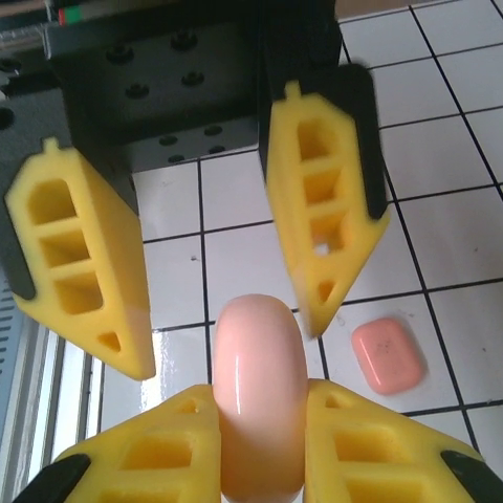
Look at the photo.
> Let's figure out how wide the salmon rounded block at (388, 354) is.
2.1in.
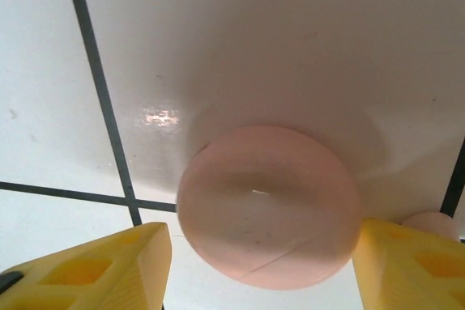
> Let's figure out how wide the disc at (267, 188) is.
1.9in.
